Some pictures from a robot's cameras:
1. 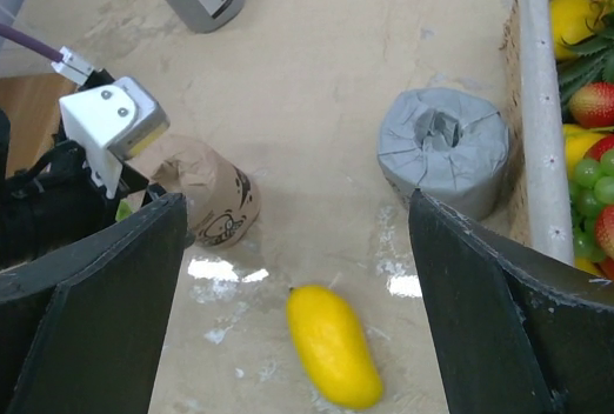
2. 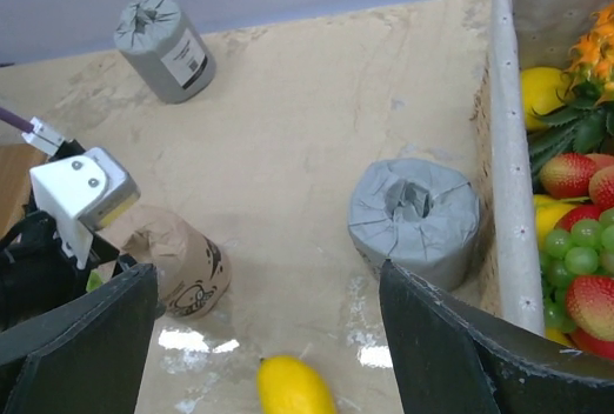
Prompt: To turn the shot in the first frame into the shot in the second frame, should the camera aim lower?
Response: No.

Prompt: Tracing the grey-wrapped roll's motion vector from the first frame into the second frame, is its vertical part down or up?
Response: Down.

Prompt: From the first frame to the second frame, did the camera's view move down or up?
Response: Up.

